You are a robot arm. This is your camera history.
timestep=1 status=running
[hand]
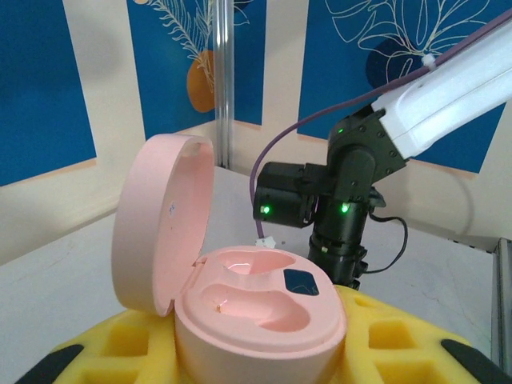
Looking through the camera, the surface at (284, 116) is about 83.7 cm away.
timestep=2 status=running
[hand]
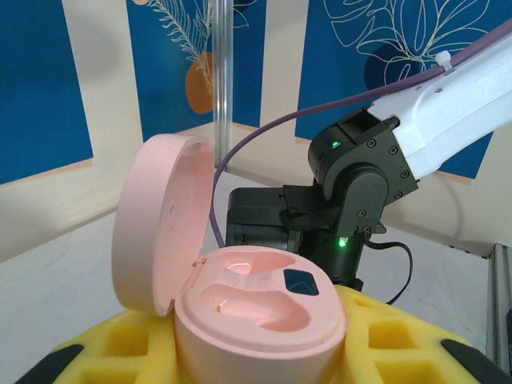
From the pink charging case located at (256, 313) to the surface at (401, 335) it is 3.4 cm.
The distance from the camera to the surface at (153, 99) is 72.8 cm.
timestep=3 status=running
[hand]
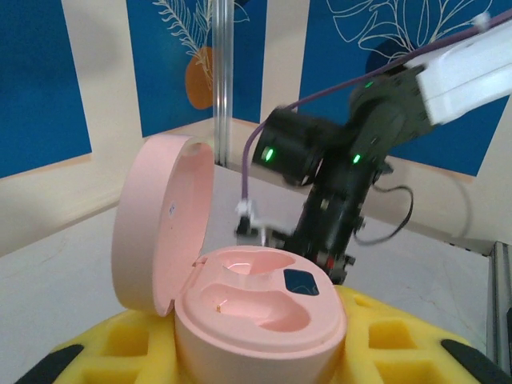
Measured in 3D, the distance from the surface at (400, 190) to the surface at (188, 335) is 75.1 cm.
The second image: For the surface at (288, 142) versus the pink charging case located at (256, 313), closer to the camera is the pink charging case located at (256, 313).
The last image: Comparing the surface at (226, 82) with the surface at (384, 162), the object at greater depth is the surface at (226, 82).
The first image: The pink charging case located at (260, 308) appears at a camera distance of 7.5 cm.
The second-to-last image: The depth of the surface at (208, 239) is 62.1 cm.
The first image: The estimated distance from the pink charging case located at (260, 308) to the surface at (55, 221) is 66.8 cm.
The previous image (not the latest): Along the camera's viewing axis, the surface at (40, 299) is 46.8 cm out.
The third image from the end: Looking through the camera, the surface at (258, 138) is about 91.3 cm away.
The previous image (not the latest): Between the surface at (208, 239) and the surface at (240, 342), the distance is 57.2 cm.
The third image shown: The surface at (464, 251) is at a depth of 61.4 cm.
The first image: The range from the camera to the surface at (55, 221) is 61.2 cm.
